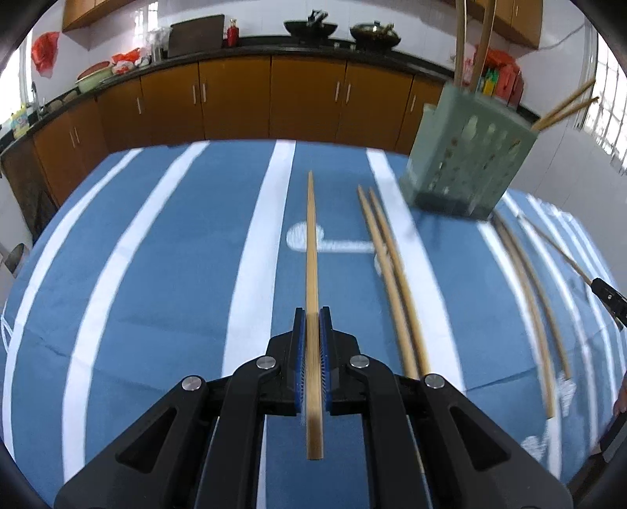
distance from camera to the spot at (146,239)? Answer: Its depth is about 18.7 cm.
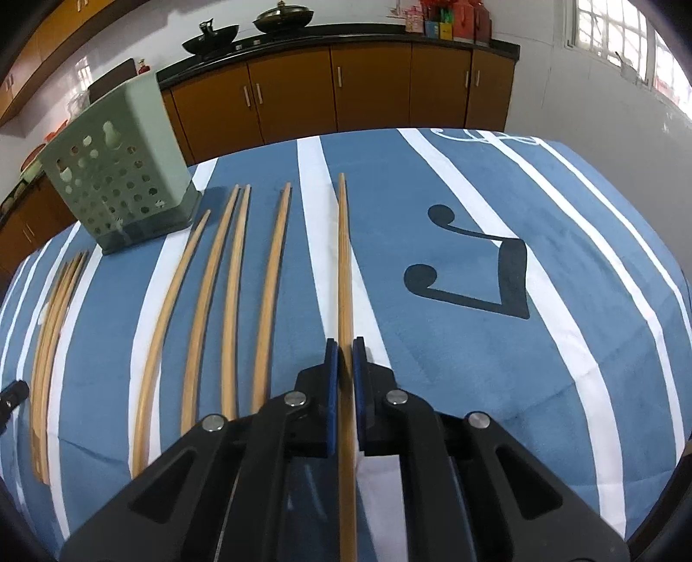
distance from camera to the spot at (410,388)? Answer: Its depth is about 11.9 cm.
